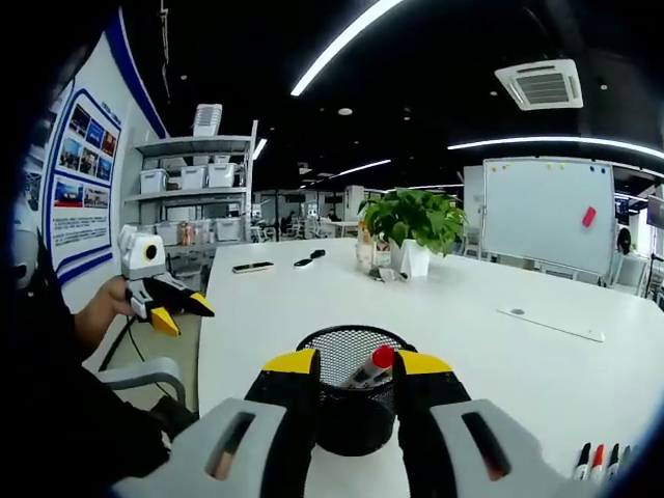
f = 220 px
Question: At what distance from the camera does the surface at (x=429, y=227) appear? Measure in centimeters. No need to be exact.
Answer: ~62cm

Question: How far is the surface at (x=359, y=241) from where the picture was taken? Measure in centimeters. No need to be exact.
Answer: ~87cm

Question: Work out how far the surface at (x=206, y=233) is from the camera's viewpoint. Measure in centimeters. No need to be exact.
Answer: ~198cm

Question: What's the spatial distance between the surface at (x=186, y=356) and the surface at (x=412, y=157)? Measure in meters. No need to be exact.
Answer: ~5.39m

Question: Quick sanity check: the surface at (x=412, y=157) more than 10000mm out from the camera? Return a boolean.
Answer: False

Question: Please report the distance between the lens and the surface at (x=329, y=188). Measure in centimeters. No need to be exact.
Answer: ~598cm

